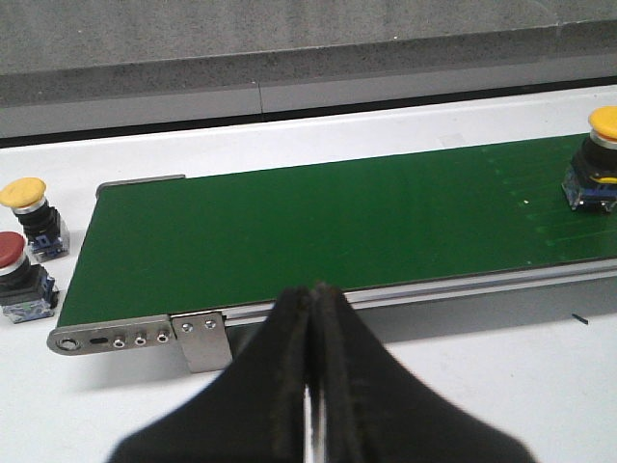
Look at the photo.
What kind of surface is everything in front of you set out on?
A white tabletop
How far is the red button located at (20, 275) from me, looking through this camera? Answer in a sentence.
The camera sees the red button located at (20, 275) at a depth of 374 millimetres.
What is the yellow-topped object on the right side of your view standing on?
It is standing on the flat green board.
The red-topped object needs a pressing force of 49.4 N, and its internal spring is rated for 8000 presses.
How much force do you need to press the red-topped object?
It needs a pressing force of 49.4 N.
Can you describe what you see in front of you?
A flat green board with metal edging lies on a white surface, with one yellow-topped dark object on its right end, a yellow-topped and a red-topped one to its left, and a blurry dark shape in the foreground.
